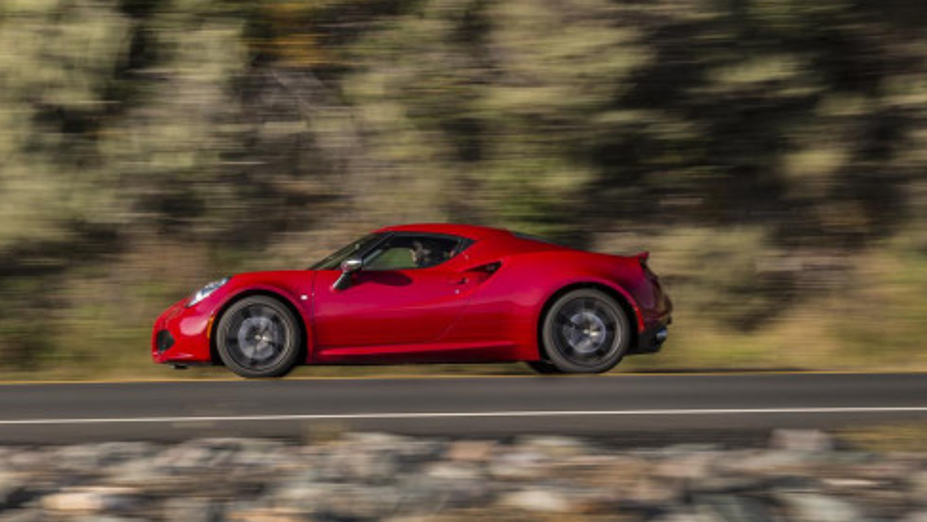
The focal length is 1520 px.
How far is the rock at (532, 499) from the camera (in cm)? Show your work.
Opposite edges: (502, 498), (571, 505)
Actual span ≈ 32.5 cm
Span in the image = √((571 - 502)² + (505 - 498)²) = 69 px
Depth = focal length × actual span / span in the image = 1520 × 32.5 / 69 = 715.9 cm
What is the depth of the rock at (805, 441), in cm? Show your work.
Opposite edges: (770, 441), (832, 441)
Actual span ≈ 33.3 cm
Span in the image = 832 - 770 = 62 px
Depth = focal length × actual span / span in the image = 1520 × 33.3 / 62 = 816.4 cm
